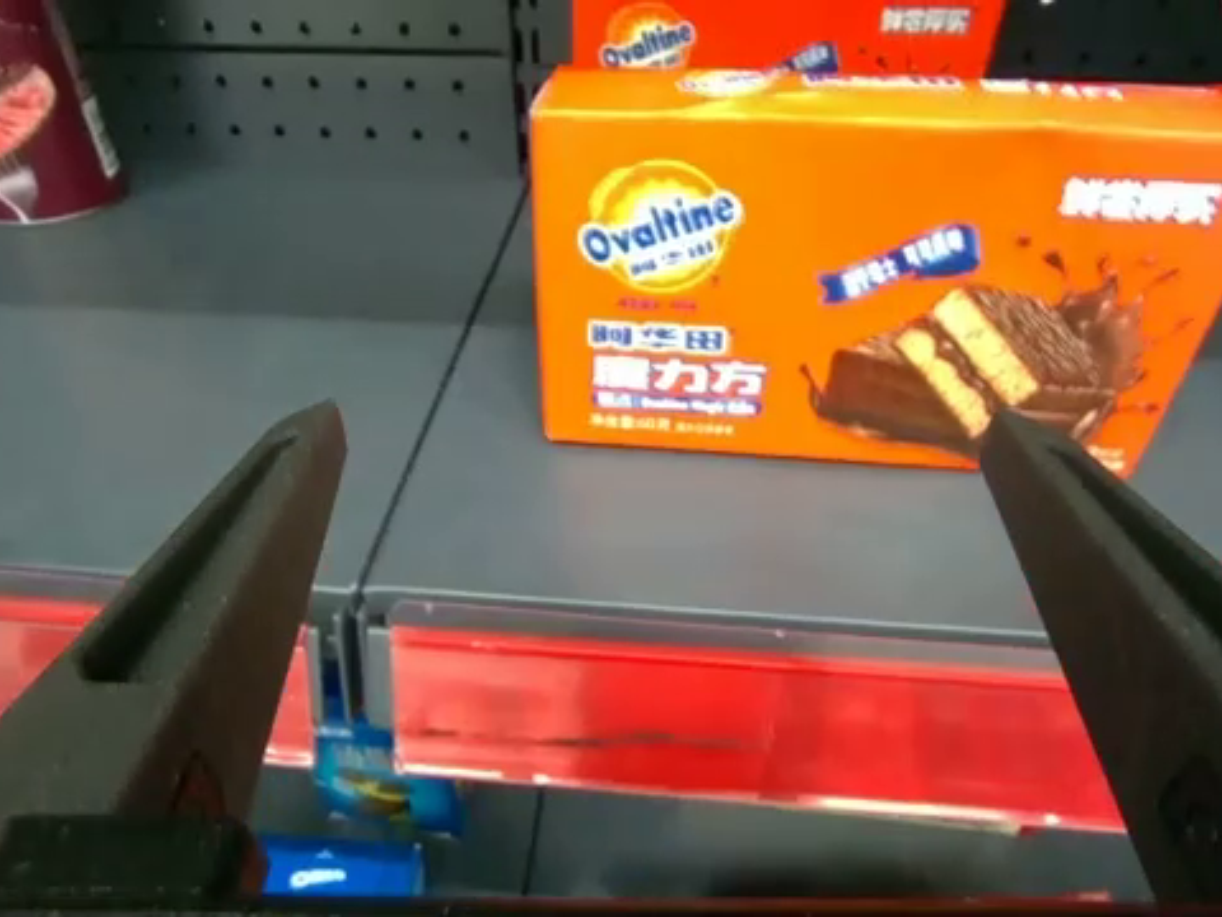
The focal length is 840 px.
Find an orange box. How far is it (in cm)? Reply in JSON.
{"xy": [859, 258], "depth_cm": 20.6}
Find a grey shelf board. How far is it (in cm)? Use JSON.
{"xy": [627, 536], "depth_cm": 22.6}
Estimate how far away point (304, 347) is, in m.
0.299
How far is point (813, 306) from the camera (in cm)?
21.5
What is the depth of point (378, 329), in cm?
30.8
